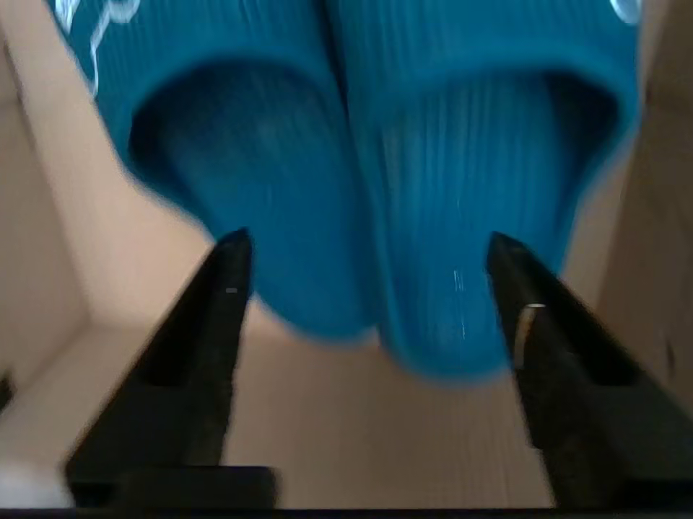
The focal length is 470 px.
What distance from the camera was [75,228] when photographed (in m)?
0.293

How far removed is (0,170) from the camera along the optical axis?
0.251 m

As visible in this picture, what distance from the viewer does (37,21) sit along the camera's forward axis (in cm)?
22.9

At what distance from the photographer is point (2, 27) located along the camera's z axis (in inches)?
9.29

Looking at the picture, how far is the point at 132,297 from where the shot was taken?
30.9 cm
